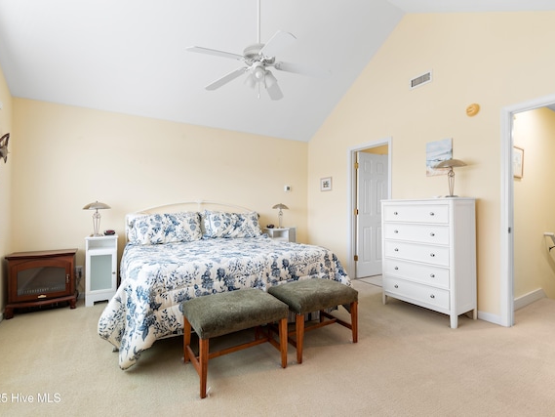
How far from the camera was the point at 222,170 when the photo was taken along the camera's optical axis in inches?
185

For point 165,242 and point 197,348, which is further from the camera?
point 165,242

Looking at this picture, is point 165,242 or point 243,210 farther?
point 243,210

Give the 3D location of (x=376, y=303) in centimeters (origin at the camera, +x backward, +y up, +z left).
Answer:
(-342, -116, -121)

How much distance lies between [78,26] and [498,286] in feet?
16.3

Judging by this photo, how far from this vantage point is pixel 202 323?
68.5 inches

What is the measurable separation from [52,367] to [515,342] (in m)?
3.70

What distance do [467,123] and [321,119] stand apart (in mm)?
2474

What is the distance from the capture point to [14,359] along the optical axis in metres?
2.18

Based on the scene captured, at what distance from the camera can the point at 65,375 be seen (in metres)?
1.98

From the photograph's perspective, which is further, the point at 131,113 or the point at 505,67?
the point at 131,113

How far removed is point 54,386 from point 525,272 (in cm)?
472

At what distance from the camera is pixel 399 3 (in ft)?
10.9

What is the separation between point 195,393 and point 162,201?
2966 mm

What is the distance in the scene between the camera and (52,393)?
5.90ft

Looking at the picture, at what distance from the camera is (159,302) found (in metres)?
2.08

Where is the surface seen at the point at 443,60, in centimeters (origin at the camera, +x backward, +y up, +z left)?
(-320, 171, -191)

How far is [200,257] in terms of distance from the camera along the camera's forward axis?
2.58 meters

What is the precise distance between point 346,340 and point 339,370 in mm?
491

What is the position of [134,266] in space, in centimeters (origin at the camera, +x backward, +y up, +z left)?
(-233, -47, 117)

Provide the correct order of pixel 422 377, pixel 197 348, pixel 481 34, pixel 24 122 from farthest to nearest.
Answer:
pixel 24 122, pixel 481 34, pixel 197 348, pixel 422 377

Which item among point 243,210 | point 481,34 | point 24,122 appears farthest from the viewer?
point 243,210

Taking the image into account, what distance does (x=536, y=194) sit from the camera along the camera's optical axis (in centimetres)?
349
